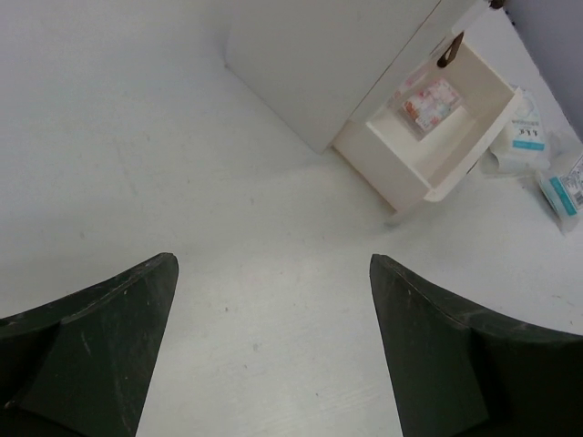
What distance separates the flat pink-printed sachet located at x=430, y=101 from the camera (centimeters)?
49.8

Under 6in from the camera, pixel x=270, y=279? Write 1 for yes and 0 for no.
0

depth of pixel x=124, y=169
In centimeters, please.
35.9

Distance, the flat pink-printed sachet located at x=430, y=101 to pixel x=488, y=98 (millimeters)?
89

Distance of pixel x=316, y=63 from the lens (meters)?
0.344

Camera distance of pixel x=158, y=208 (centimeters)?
35.6

